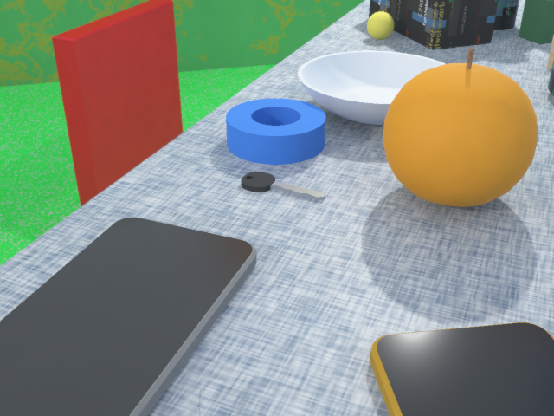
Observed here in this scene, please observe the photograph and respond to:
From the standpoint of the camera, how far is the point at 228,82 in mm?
3101

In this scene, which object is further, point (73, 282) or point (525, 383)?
point (73, 282)

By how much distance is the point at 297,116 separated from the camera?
0.42 meters

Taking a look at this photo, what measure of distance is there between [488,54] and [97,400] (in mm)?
501

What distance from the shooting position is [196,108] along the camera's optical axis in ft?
9.21

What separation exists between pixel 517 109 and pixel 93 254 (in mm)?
212

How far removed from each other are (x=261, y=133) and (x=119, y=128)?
4.519ft

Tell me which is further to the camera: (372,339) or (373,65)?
(373,65)

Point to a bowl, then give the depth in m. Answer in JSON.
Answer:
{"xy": [361, 81], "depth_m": 0.504}

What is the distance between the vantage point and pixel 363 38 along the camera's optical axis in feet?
2.11

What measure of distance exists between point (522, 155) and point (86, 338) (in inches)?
8.61

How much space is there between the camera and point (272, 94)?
0.51 metres

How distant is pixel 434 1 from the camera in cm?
59.0

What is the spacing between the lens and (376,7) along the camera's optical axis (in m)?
0.69

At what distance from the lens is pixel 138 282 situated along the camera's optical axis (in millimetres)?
279

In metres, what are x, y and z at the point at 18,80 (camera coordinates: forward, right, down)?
(3.051, -1.219, -0.602)

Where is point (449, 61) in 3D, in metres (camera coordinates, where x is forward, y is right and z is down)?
(0.579, 0.155, -0.131)

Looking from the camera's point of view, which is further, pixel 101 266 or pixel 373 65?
pixel 373 65
